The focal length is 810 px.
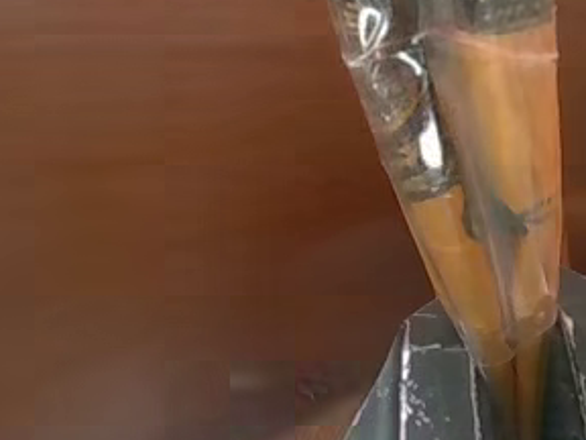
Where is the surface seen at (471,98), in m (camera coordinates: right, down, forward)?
(0.015, -0.010, 0.065)

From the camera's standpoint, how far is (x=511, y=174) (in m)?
0.068

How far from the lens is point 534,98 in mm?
67

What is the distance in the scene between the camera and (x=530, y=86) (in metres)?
0.066

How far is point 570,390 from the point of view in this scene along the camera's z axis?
67mm

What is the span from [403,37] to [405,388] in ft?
0.100

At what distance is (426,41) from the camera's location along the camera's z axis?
6.6 cm

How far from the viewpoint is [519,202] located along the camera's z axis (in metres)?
0.069

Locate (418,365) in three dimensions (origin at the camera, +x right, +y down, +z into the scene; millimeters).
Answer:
(11, 13, 72)

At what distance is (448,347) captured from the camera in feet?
0.240

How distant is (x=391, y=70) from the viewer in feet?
0.222

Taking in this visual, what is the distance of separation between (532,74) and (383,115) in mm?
13

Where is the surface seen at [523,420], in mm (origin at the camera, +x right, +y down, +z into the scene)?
(23, 20, 76)

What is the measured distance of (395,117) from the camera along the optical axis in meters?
0.068
